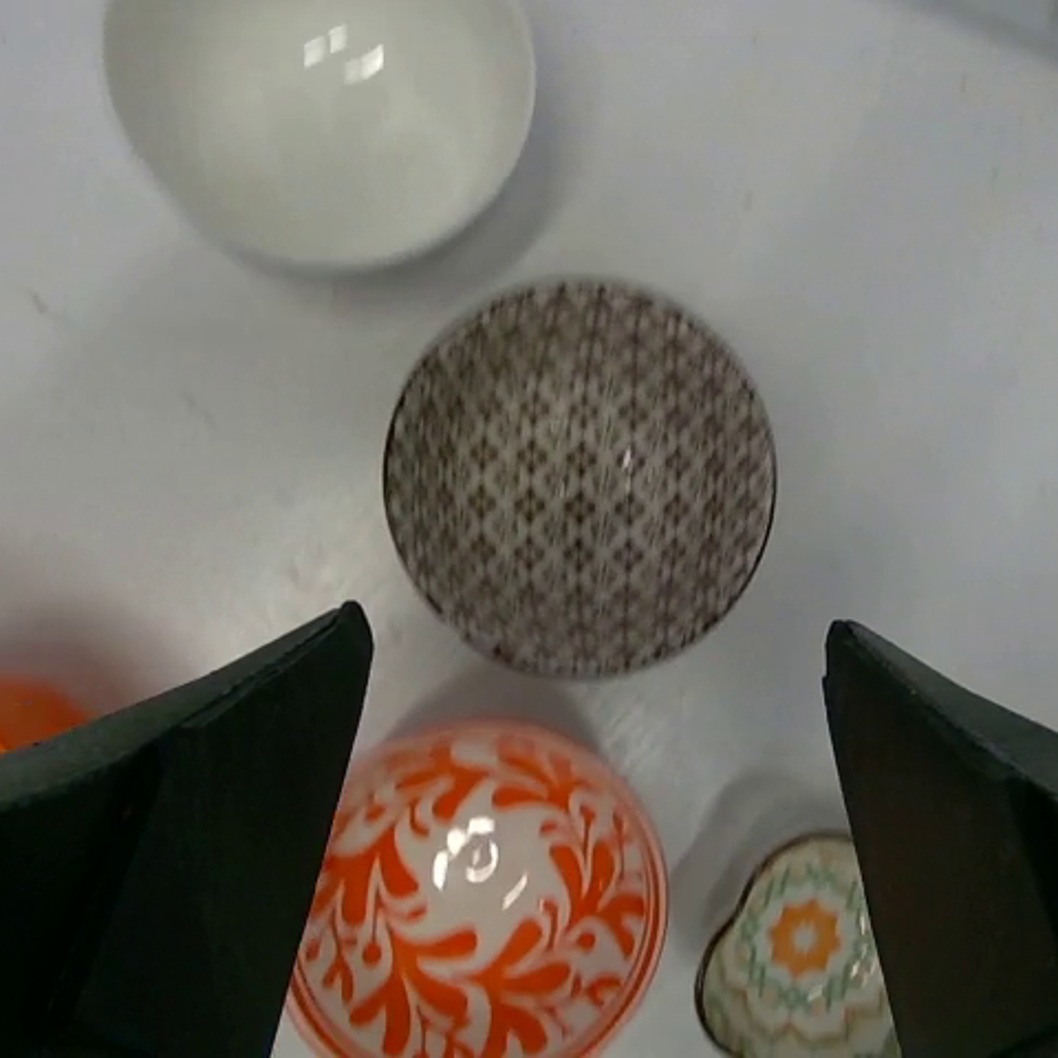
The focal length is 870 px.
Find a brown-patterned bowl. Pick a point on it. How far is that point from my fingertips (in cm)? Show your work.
Where the fingertips would meet: pixel (594, 637), depth: about 14.9 cm
Brown-patterned bowl: pixel (580, 457), depth: about 29.3 cm
Ahead = object depth - fingertip depth = 29.3 - 14.9 = 14.4 cm
Right of the fingertips: about -1.0 cm
Down from the fingertips: about -4.4 cm
Straight-line distance = sqrt(ahead^2 + right^2 + down^2) = sqrt(14.4^2 + (-1.0)^2 + (-4.4)^2) = 15.1 cm
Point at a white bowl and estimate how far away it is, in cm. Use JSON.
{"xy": [327, 133], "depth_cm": 28.0}
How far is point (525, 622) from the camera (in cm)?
26.8
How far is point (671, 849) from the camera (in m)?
0.320
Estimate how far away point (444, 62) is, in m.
0.281
